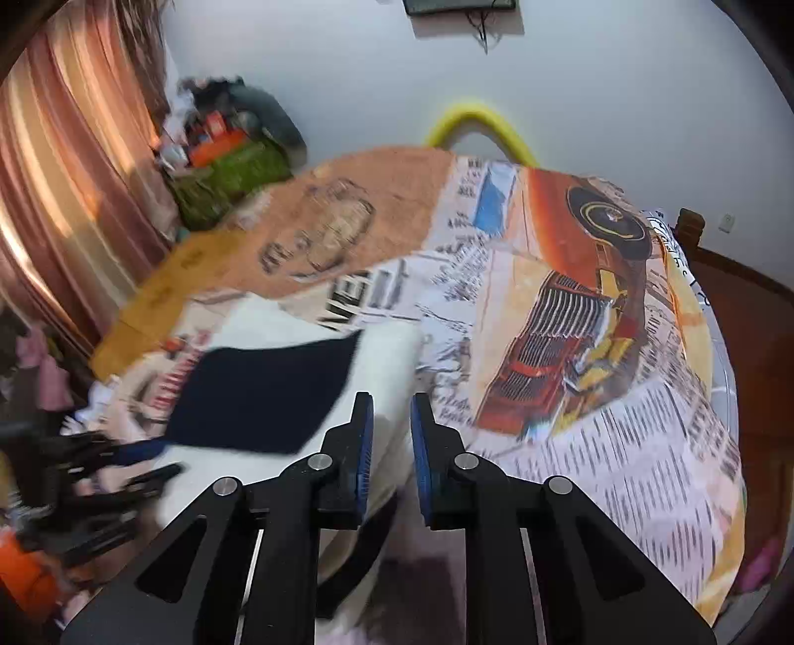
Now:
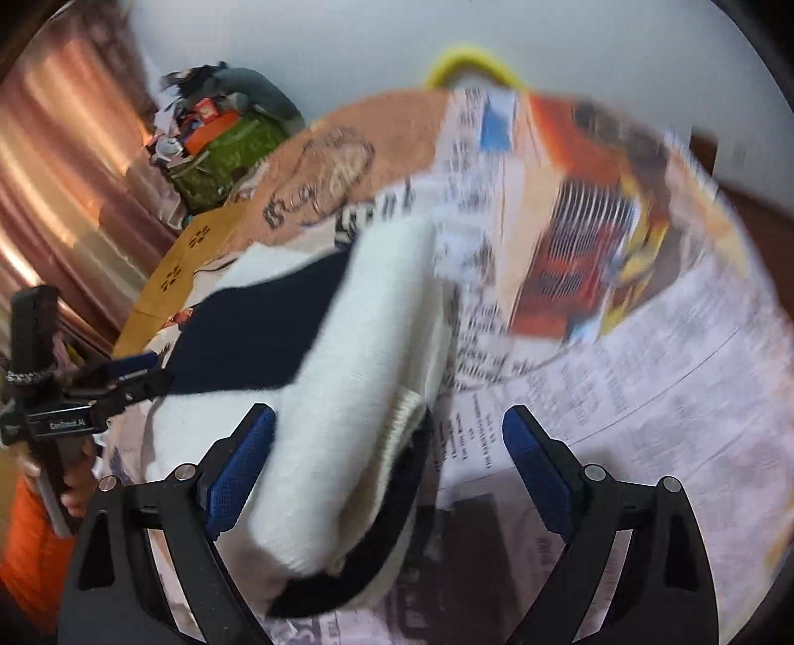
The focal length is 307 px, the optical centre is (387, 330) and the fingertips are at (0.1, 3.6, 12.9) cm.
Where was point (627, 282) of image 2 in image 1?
[584, 389]
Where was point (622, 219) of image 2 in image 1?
[591, 326]
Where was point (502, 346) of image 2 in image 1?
[467, 435]
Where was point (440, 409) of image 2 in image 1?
[409, 487]
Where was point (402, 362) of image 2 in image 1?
[383, 452]
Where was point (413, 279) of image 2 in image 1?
[401, 385]
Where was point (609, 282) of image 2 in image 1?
[567, 388]
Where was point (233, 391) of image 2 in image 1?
[238, 452]
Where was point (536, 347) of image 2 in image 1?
[495, 439]
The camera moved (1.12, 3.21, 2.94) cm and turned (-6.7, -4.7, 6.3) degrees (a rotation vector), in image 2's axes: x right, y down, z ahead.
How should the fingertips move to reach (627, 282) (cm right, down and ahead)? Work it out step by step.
In image 1: (584, 389)
Lens distortion: too large to triangulate
Depth by eye ≈ 13.1 cm
Right of the camera ≈ 13.4 cm
Down from the camera ≈ -2.7 cm
Offset = (right, down, depth) − fingertips = (13.4, -2.7, 13.1) − (0.1, 3.6, 12.9) = (13.3, -6.3, 0.2) cm
Would closing now pinch that exact spot? no
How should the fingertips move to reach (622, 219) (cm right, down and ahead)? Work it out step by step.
In image 1: (591, 326)
Lens distortion: too large to triangulate
Depth by eye ≈ 14.4 cm
Right of the camera ≈ 15.1 cm
Down from the camera ≈ -7.1 cm
Offset = (right, down, depth) − fingertips = (15.1, -7.1, 14.4) − (0.1, 3.6, 12.9) = (15.0, -10.7, 1.5) cm
Would closing now pinch that exact spot? no
